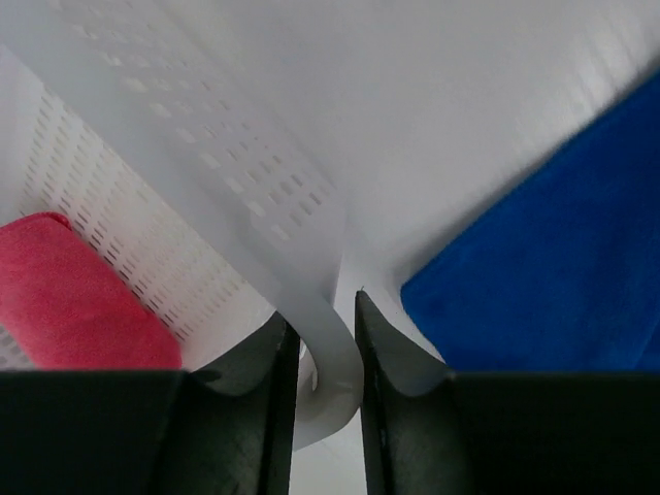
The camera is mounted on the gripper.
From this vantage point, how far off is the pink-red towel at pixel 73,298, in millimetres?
Around 267mm.
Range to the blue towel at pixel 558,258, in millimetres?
Around 170mm.
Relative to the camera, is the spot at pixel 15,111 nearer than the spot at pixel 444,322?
No.
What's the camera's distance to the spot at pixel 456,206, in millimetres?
Around 178mm.
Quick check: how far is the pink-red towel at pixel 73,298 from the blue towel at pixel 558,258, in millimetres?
Around 292mm.
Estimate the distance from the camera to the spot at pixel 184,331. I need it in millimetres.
Around 297mm.
